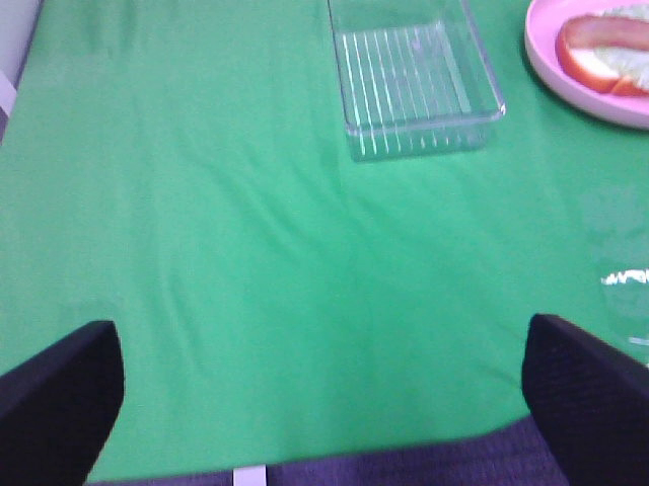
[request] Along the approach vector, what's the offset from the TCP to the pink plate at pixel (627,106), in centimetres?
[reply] About 33.3 cm.
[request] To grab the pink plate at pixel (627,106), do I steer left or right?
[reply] Right!
